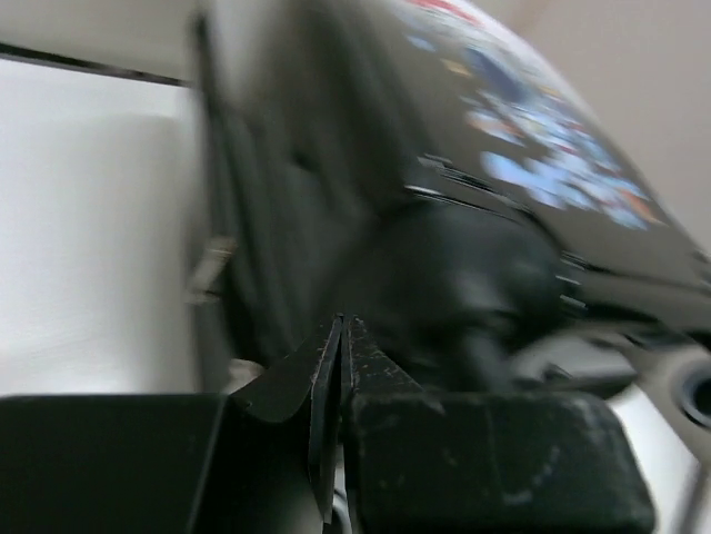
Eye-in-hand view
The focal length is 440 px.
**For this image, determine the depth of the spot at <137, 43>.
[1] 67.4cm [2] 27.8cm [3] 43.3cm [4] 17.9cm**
3

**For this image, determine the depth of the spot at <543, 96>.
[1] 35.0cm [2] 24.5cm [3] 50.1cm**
1

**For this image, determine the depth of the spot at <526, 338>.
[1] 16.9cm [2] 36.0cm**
1

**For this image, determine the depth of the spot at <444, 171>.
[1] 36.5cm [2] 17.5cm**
2

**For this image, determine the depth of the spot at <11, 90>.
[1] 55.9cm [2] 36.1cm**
2

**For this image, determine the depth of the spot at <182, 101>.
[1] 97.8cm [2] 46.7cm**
2

